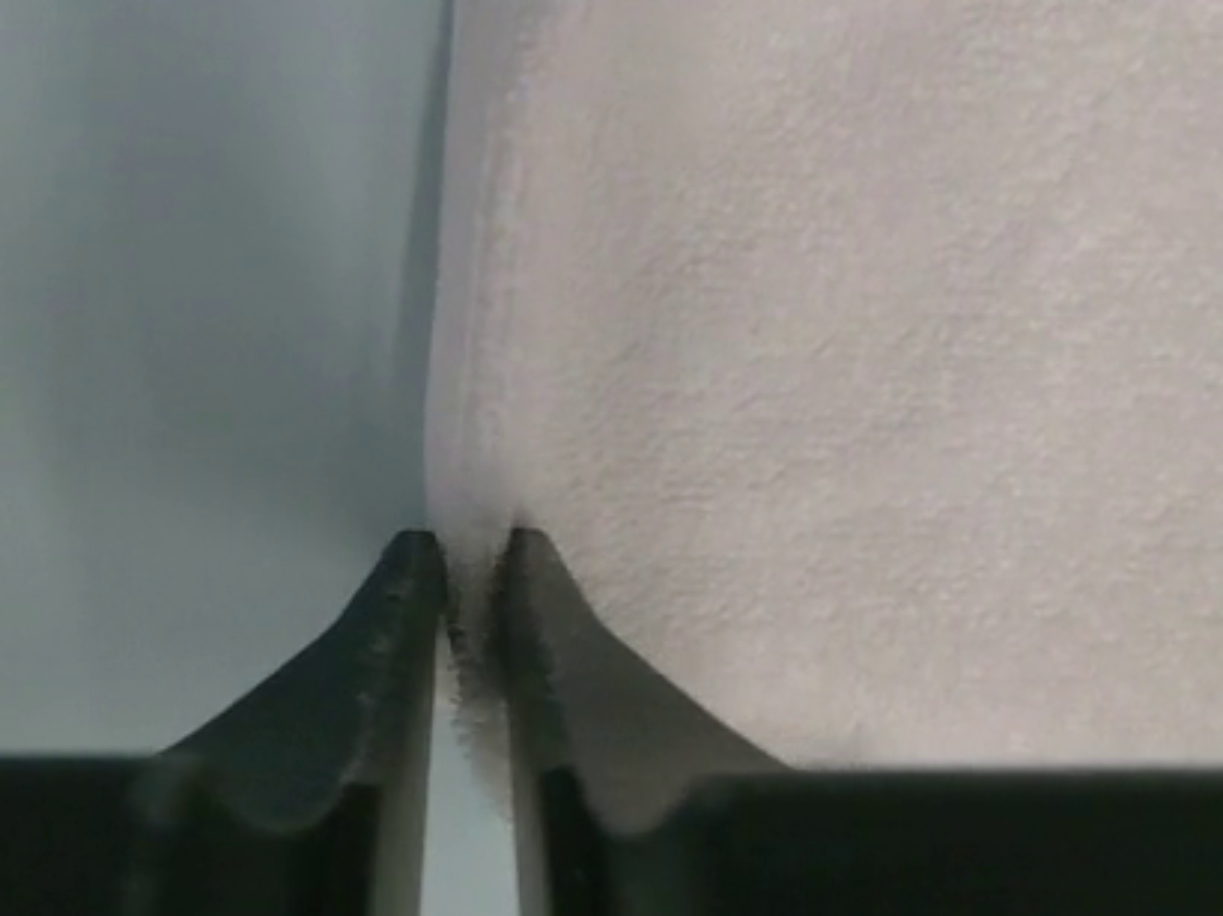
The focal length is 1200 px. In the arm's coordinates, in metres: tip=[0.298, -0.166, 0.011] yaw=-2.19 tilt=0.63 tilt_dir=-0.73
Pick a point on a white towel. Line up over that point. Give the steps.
White towel: pixel (950, 234)
Where the gripper would land: (455, 561)
Error right in the picture ≈ 0.059 m
Error up in the picture ≈ 0.040 m
Picture right, in the arm's axes = (cos(yaw), sin(yaw)) = (cos(-2.19), sin(-2.19)) = (-0.580, -0.814)
Picture up, in the arm's axes = (-sin(yaw), cos(yaw)) = (0.814, -0.580)
Move = error right · picture right + error up · picture up = 0.059 · (-0.580, -0.814) + 0.040 · (0.814, -0.580) = (-0.002, -0.071) m
Goal = tip + move = (0.298, -0.166) + (-0.002, -0.071) = (0.296, -0.237) m
Distance to move = √((-0.002)² + (-0.071)²) = 0.071 m
Lined up before the move (within 0.02 m)? 0.071 ≥ 0.02, so no
